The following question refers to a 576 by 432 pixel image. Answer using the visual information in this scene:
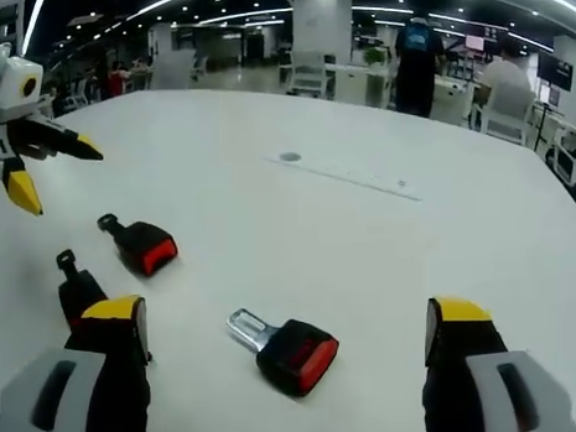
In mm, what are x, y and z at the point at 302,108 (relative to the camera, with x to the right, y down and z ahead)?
(57, -395, 906)

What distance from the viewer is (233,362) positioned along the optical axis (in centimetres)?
18.9

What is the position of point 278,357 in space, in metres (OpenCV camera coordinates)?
(-0.006, 0.104, 0.172)

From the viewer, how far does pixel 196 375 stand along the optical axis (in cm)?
17.4

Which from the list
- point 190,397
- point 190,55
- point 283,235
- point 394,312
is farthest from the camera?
point 190,55

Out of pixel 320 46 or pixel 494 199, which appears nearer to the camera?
pixel 494 199

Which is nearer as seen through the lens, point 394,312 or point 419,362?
point 419,362

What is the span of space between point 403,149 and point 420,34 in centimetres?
262.9

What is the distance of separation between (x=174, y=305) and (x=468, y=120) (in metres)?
3.561

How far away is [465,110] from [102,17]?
7459 mm

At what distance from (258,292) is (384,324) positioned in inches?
4.96

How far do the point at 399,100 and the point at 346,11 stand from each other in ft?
10.301

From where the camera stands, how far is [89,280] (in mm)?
210

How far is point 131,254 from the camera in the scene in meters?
0.249

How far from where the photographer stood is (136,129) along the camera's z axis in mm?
737

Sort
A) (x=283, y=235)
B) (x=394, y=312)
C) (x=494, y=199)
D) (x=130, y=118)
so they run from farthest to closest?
(x=130, y=118) → (x=494, y=199) → (x=283, y=235) → (x=394, y=312)

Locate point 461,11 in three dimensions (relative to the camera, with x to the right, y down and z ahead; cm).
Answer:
(364.5, -397.5, 317.4)

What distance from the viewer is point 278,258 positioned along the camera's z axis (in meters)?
0.292

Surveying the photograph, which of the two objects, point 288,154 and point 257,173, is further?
point 288,154

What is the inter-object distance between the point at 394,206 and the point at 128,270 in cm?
37.6

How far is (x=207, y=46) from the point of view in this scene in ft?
16.887

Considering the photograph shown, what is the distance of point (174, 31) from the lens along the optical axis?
4.668m

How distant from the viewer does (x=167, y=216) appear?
352mm
